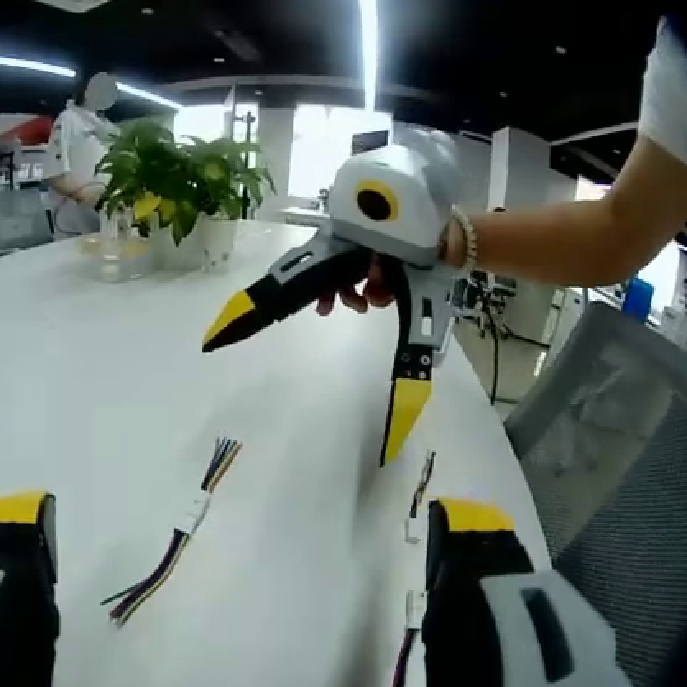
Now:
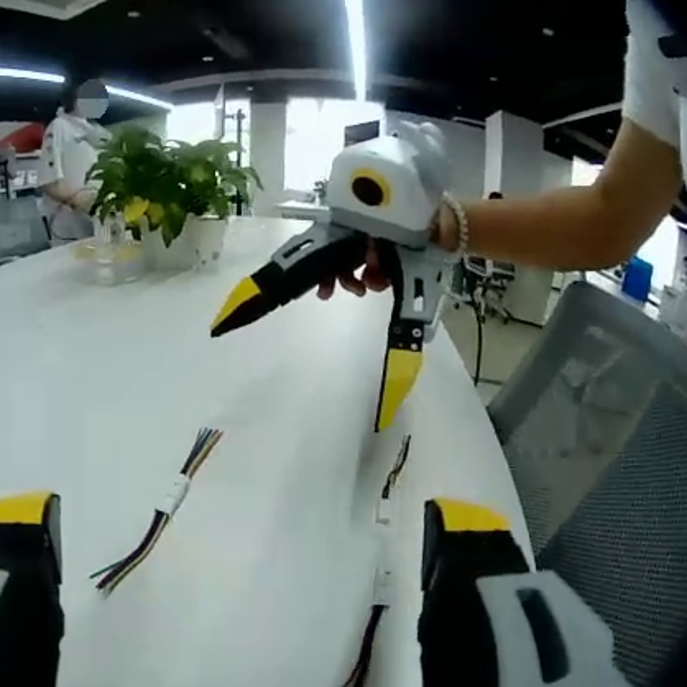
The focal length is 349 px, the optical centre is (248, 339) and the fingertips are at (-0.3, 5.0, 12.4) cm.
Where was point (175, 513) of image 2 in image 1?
[195, 532]
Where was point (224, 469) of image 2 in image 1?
[243, 483]
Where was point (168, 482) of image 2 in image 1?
[187, 499]
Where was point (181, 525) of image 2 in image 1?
[200, 544]
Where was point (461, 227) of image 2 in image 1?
[468, 243]
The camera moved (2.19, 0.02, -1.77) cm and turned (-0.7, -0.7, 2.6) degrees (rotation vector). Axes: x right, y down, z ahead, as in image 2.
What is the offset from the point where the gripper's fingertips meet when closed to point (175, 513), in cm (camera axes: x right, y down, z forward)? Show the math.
Same point in image 1: (195, 532)
Lens distortion: too large to triangulate
Depth by eye: about 20.1 cm
Right of the camera: about -4.7 cm
Down from the camera: about 11.2 cm
Offset = (right, down, depth) - fingertips = (-4.7, 11.2, 20.1) - (-0.3, 5.0, 12.4) = (-4.4, 6.2, 7.7) cm
If I closed now, would that point be between the fingertips? no
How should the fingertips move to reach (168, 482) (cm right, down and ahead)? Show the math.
Same point in image 1: (187, 499)
Lens distortion: noticeable, but triangulation still works here
Without the rotation = (187, 499) rotated by (0.7, 0.7, -2.6) degrees = (199, 496)
Disparity in x = 199 - 168 = 31 px
Pixels from centre = 199 - 248 = -49 px
Depth = (focal length * move right - pixels from centre * move ahead) / disparity = (349 * 2.19 - (-49) * (-1.77)) / 31 = (764.31 - 86.73) / 31 = 677.58 / 31 = 21.9 cm
Right of the camera: about -5.4 cm
Down from the camera: about 9.7 cm
Offset = (right, down, depth) - fingertips = (-5.4, 9.7, 21.9) - (-0.3, 5.0, 12.4) = (-5.1, 4.7, 9.5) cm
If I closed now, would that point be between the fingertips? no
